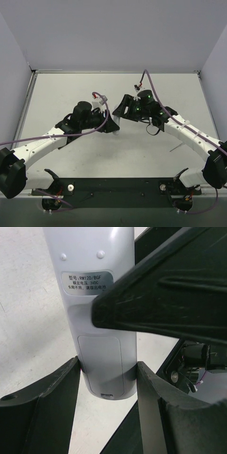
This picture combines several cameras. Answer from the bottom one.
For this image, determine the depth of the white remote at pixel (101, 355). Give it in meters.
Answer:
0.12 meters
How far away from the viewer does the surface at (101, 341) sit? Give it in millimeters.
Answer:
117 millimeters
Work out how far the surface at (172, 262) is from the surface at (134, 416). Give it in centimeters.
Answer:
37 centimeters
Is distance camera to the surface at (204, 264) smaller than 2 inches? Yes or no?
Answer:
no
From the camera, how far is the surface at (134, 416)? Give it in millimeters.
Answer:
386 millimeters
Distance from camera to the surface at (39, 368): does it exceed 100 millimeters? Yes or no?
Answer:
yes
